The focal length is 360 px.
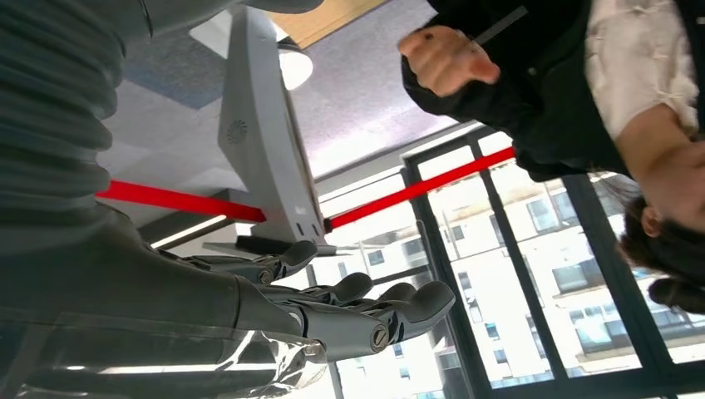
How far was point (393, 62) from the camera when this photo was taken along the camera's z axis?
2318mm

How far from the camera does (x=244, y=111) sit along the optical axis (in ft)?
4.490

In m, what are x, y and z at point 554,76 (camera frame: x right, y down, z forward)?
(0.362, -0.227, 0.631)

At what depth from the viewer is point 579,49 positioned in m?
0.612

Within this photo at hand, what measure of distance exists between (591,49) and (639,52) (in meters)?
0.077

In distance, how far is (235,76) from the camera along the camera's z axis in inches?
55.20

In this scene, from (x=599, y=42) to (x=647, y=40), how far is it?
7.7cm

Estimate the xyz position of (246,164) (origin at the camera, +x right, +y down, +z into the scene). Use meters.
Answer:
(-0.395, -0.152, 1.348)

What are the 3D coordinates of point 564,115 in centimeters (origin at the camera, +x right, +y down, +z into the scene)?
(39.4, -16.4, 65.7)

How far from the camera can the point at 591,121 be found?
2.130 ft

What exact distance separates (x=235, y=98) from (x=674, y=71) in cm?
128.7

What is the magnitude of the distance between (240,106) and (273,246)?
57.0 cm

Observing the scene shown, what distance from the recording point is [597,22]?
1.989 ft

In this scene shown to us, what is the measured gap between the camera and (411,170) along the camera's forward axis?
4.334 meters

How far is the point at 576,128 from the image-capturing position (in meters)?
0.663

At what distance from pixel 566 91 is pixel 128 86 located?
1891mm

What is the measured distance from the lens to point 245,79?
1.383 meters
